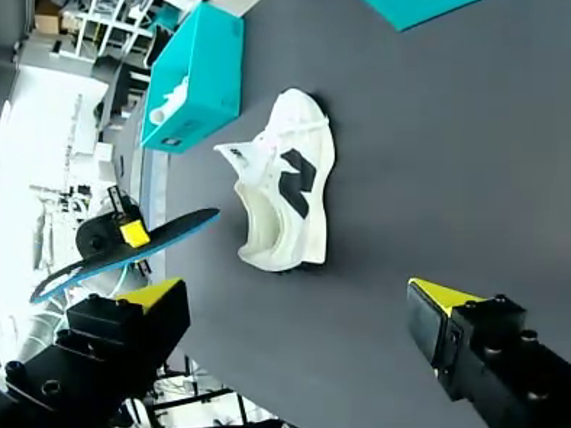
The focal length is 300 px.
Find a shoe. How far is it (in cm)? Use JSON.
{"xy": [283, 167], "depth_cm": 43.1}
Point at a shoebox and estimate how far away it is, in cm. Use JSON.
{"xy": [202, 51], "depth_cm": 64.2}
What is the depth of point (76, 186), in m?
3.357
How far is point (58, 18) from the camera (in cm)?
305.8
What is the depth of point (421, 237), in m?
0.346
